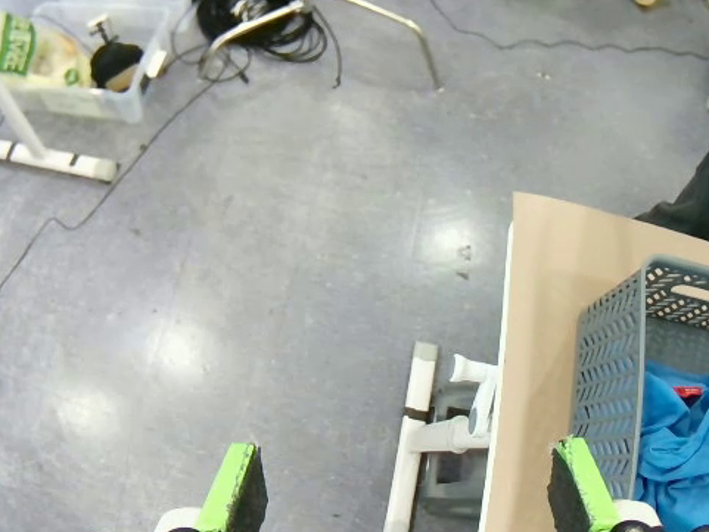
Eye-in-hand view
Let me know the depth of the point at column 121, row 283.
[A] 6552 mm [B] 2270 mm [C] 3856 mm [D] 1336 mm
[D] 1336 mm
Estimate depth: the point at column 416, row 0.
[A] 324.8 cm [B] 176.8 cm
[B] 176.8 cm
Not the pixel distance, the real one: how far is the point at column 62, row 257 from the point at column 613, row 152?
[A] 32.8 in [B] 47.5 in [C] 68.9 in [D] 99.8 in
[C] 68.9 in
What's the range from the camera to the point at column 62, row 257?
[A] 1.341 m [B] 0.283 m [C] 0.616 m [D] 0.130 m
[A] 1.341 m
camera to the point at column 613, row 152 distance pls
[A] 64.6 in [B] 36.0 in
[A] 64.6 in
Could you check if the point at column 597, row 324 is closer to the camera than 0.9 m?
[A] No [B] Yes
[B] Yes
